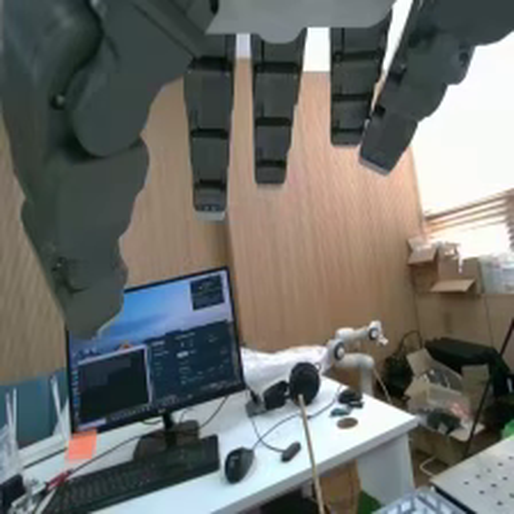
(1) vertically in the picture, does the keyboard at (111, 485) go down or up to reach the monitor?
Solution: Up.
(2) Say right or left: which way should the keyboard at (111, 485) move to be centred horizontally in this photo?
Solution: Right.
